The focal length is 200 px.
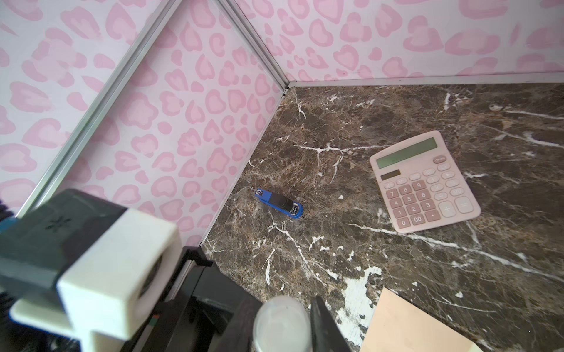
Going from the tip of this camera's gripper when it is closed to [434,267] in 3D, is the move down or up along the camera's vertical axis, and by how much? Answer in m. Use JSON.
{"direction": "down", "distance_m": 0.081}

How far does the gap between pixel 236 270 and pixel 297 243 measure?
195 millimetres

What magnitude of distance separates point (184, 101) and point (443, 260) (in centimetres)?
69.4

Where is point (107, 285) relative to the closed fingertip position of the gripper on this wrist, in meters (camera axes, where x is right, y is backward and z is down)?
(-0.049, 0.037, -0.021)

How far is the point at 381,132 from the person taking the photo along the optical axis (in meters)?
0.447

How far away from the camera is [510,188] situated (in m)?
0.292

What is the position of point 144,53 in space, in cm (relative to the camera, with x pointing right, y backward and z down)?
(-32.5, -47.2, -27.7)

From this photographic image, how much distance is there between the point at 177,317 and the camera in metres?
0.111

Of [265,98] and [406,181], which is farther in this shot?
[265,98]

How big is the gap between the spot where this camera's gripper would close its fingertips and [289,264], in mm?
382

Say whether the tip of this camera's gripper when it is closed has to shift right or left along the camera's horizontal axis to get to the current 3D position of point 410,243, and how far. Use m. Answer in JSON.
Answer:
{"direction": "right", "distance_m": 0.223}

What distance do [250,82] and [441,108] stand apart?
0.564 m

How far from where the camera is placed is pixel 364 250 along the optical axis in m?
0.373

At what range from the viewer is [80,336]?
6.2 cm

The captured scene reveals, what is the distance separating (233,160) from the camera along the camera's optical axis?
2.457ft

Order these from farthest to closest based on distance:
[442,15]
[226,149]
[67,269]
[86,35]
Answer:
[226,149], [86,35], [442,15], [67,269]

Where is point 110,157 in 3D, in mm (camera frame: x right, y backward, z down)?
(-445, -515, -46)

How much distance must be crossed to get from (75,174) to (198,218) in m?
0.347

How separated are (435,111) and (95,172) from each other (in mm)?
800

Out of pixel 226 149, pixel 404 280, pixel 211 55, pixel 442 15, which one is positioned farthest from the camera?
pixel 226 149

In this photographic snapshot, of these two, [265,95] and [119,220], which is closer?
[119,220]

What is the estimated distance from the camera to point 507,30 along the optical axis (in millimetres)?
319

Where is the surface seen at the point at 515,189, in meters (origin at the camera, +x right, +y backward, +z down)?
(0.344, -0.289, 0.018)

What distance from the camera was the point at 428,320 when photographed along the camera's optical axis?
286mm

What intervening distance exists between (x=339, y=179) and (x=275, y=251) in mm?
224

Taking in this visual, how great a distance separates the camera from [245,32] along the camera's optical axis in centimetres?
62.4

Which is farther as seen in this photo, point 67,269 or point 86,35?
point 86,35
